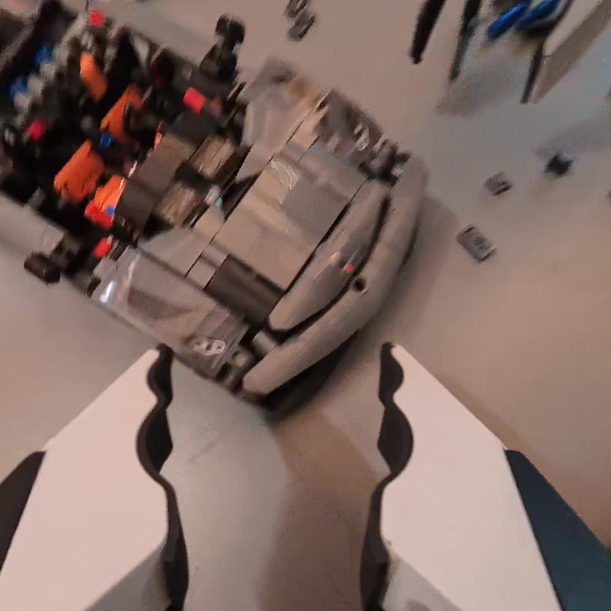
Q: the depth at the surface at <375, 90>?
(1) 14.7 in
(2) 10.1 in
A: 2
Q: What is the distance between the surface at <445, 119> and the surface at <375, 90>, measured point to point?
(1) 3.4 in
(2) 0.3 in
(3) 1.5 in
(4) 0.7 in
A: 3
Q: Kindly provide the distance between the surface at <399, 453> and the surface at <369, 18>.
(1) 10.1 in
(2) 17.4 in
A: 1
